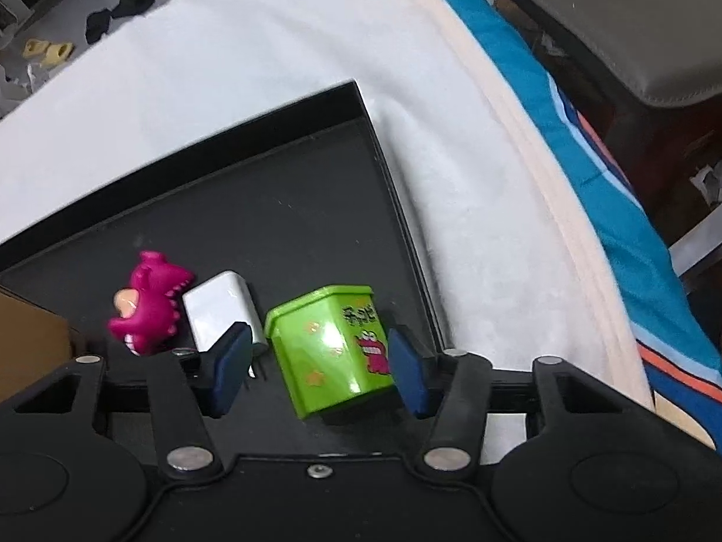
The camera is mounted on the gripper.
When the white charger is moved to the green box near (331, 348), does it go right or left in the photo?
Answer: right
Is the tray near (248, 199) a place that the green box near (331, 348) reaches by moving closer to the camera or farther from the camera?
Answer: farther
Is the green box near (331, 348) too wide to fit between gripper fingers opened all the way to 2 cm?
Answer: yes
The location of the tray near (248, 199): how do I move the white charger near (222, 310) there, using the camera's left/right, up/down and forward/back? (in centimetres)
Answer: right 0.6 cm, up 6.3 cm and forward 4.9 cm
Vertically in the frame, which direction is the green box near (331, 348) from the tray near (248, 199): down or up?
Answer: down
